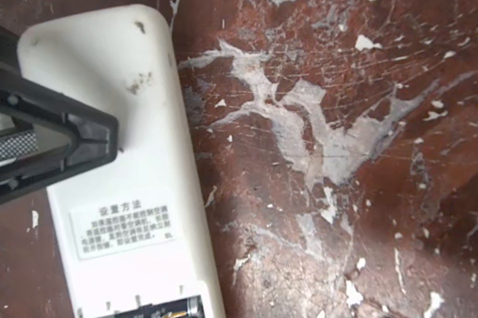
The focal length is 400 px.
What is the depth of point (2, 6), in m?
0.20
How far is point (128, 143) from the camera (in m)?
0.15
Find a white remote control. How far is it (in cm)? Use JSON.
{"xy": [125, 192], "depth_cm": 15.1}
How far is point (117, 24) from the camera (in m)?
0.15
